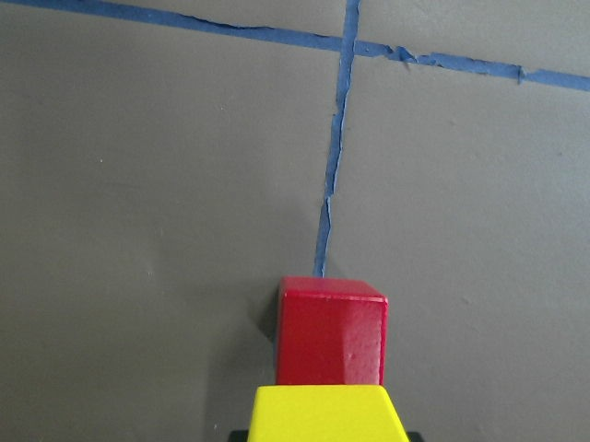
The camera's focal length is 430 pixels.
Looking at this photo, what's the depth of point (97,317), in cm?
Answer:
28.9 centimetres.
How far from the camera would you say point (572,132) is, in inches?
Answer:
The depth is 12.2 inches.
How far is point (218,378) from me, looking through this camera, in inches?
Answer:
Approximately 11.6 inches.
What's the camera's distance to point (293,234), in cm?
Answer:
Close to 29.7 centimetres.
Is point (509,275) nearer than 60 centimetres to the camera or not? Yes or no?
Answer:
yes
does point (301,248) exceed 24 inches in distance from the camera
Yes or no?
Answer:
no
